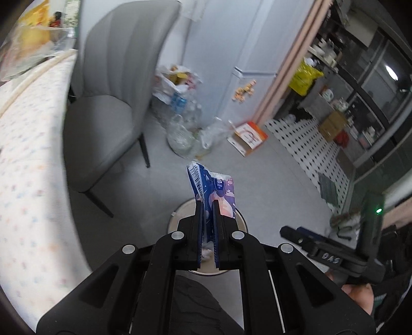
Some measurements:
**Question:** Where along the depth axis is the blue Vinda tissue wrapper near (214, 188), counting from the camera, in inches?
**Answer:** Roughly 5.2in.

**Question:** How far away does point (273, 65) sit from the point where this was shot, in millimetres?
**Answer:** Roughly 810mm.

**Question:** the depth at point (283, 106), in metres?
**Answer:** Roughly 1.450m.

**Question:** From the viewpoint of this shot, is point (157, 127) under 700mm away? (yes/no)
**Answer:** No.

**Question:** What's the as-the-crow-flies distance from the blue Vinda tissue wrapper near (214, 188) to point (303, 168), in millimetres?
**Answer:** Roughly 1494mm.

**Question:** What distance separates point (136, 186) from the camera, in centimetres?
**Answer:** Roughly 85.6cm.

